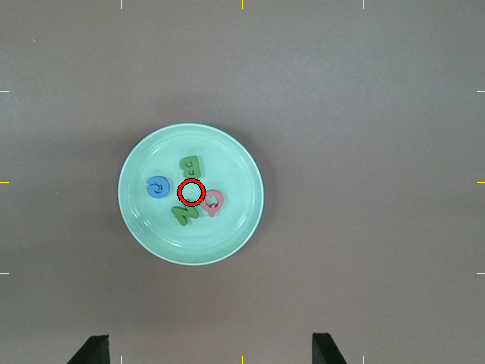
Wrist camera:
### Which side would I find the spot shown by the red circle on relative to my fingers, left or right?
left

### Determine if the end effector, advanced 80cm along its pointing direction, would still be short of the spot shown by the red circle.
No

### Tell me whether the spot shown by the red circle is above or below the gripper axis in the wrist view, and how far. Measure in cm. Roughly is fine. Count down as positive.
-5

